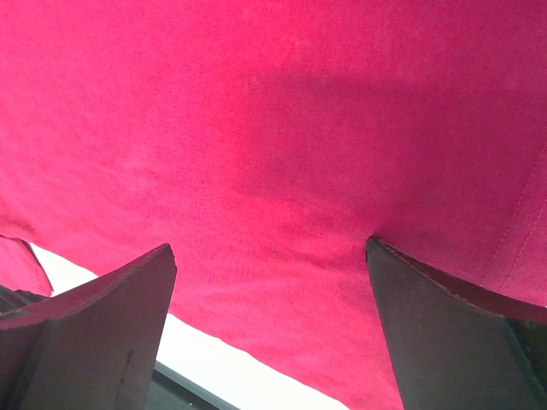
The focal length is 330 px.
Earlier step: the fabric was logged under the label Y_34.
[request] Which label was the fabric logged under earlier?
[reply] The fabric was logged under the label Y_34.
[request] the cloth at (x=273, y=128) vs pixel (x=296, y=348), which is further away
[reply] pixel (x=296, y=348)
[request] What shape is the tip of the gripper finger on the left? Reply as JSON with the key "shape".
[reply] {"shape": "pointed"}
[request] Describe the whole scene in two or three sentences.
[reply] A bright pinkish-red piece of fabric fills most of the view, with a soft shadow across it and lines of stitching near the right edge. Two dark grey gripper fingers reach in from the bottom left and bottom right. A white surface shows below the fabric at the lower left, with a dark edge beside it and another bit of red at the far left.
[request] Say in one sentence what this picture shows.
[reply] It shows a close view of red fabric with a gripper's two dark fingers in front of it.
